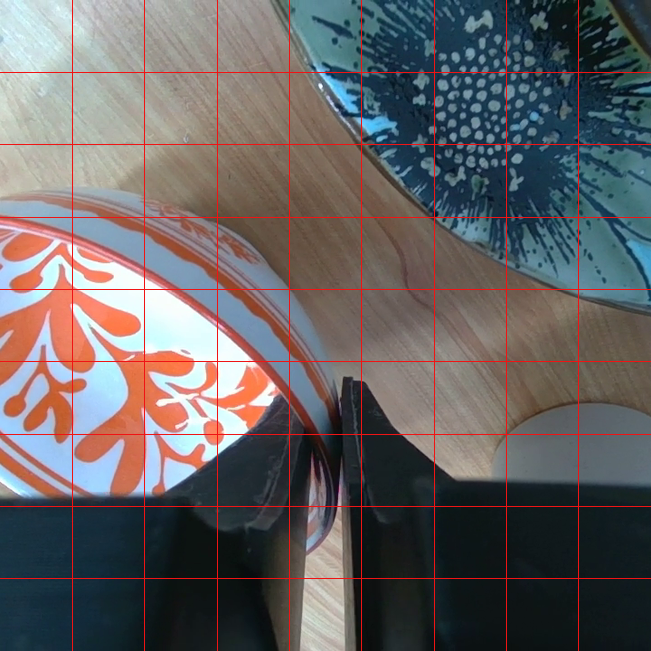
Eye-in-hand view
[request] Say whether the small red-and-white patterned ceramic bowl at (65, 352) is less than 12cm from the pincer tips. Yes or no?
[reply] yes
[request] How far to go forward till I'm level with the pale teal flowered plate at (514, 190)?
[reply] about 1.1cm
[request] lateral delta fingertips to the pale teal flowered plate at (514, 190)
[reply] right by 3.8cm
